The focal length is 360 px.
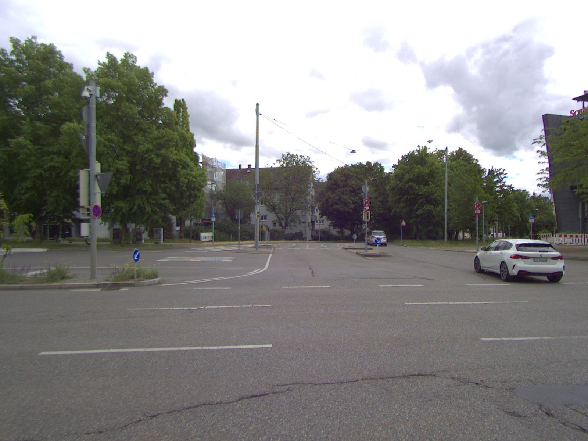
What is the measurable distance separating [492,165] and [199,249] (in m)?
49.7

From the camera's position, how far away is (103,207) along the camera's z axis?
31762 millimetres

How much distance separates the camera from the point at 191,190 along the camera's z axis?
2913 cm

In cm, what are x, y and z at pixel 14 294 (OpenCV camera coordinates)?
(-726, 185, 957)

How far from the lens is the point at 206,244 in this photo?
3048 centimetres

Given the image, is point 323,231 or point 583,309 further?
point 323,231

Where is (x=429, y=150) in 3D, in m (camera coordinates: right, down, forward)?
(21.33, -10.63, 56.46)

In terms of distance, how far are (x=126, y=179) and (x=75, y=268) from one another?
479 inches

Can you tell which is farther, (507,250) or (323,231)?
(323,231)

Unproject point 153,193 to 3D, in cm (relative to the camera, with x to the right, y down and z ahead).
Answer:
(-1059, -194, 2756)

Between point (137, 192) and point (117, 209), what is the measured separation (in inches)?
75.2

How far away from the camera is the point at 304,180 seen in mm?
64665

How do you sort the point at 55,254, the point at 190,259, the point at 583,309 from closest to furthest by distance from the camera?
the point at 583,309, the point at 190,259, the point at 55,254

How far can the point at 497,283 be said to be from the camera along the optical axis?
11267 mm

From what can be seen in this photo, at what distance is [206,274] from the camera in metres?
13.5

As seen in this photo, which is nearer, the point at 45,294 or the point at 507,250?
the point at 45,294

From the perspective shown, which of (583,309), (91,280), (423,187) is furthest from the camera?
(423,187)

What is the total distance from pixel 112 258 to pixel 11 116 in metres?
16.9

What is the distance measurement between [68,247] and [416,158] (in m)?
37.5

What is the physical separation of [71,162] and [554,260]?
30.3 meters

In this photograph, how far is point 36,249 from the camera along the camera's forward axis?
77.1 feet

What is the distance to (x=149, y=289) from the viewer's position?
1051 centimetres

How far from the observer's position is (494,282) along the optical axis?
11.7m
